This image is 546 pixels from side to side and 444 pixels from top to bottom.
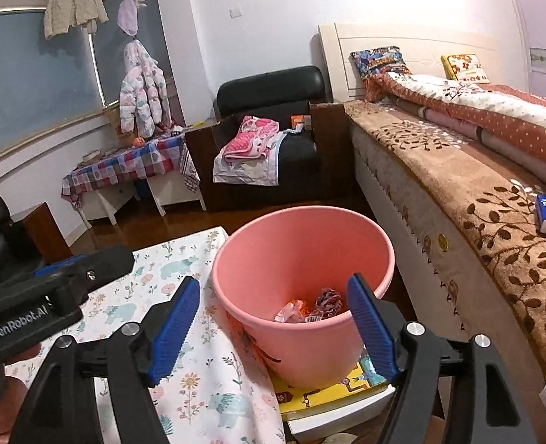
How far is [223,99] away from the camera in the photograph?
5.667 feet

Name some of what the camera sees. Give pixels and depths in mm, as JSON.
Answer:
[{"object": "yellow book", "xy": [330, 389], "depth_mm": 349}, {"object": "bed", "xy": [478, 196], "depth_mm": 348}, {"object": "black armchair", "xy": [298, 156], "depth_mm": 1321}, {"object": "checked side table", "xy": [128, 167], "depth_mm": 1490}]

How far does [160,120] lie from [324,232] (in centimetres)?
175.0

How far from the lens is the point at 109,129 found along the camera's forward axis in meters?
2.160

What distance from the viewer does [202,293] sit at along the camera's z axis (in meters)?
0.320

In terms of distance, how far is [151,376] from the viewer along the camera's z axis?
0.064 m

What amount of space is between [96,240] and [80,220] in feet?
1.265

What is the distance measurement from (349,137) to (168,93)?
1.577 meters

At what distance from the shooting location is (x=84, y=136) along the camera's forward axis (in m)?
1.806

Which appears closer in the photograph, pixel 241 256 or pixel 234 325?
pixel 234 325

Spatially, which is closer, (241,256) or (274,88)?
(241,256)

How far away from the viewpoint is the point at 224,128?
148.6cm

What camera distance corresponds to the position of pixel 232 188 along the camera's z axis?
1.487 m

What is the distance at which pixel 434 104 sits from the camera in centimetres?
74.1

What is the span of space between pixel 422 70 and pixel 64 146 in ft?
9.931

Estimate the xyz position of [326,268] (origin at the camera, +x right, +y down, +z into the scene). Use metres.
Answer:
(0.092, 0.081, 0.426)

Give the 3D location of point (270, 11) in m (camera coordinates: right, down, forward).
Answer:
(-0.017, -1.630, 1.470)

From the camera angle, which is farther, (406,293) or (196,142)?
(196,142)
